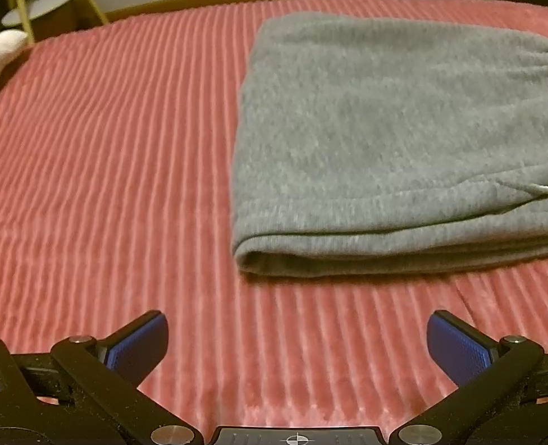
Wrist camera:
distance camera to the surface at (424, 80) (m) ... 0.327
dist the surface at (467, 186) to the surface at (108, 68) (m) ... 0.457
the surface at (108, 68) depth (from camera) (m) ... 0.490
depth difference (the surface at (452, 166) farther than the surface at (472, 344)) (m) ... 0.165
proximity winner the surface at (467, 186) vs the surface at (290, 90) ... surface at (467, 186)
depth of the surface at (407, 216) (m) ... 0.239
3D distance between the surface at (424, 80) and the surface at (407, 216) (m) ... 0.155
